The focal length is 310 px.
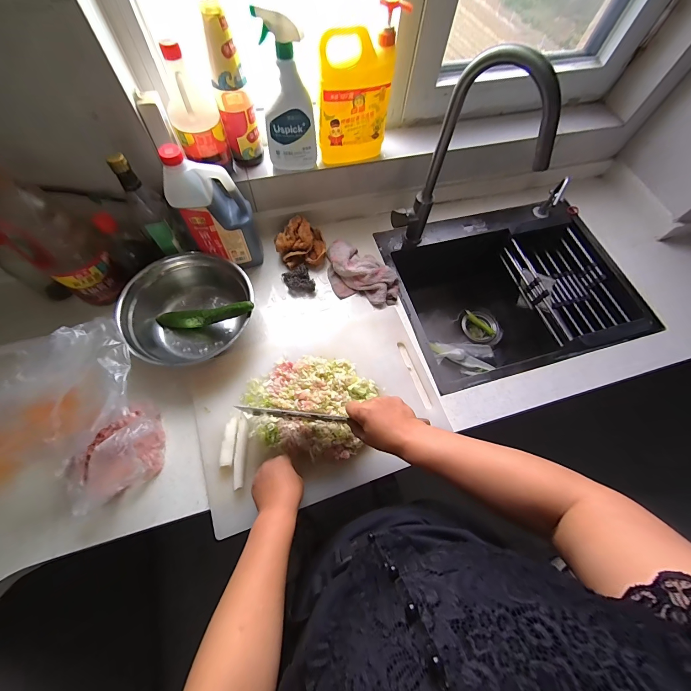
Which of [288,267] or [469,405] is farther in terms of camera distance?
[288,267]

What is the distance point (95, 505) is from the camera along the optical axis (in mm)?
502

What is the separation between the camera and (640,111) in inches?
35.05

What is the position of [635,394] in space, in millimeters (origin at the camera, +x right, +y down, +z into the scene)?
(1197, 201, 1284)

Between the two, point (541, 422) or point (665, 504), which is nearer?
point (665, 504)

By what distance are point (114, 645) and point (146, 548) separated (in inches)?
11.13

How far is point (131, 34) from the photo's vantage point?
20.52 inches

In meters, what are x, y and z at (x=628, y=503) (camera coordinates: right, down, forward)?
(0.284, 0.158, 0.311)

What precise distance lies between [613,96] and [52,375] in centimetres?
148.2

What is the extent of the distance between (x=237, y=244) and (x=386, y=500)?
1.062 metres

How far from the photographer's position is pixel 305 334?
2.280 ft

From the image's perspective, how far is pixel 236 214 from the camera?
661 millimetres

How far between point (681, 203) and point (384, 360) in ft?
3.454

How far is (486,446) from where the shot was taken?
406mm

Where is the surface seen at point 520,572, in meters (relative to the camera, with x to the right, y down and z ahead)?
(0.125, 0.163, 0.223)

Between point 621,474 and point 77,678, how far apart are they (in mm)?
1901

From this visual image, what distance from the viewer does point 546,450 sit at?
4.928 ft

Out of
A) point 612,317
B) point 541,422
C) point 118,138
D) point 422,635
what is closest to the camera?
point 422,635

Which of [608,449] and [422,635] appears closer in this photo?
[422,635]

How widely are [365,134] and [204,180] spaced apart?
360mm

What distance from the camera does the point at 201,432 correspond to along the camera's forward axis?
23.27 inches

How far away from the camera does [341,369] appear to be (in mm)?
638

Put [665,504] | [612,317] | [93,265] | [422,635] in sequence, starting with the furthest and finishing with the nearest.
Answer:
[665,504] → [612,317] → [93,265] → [422,635]
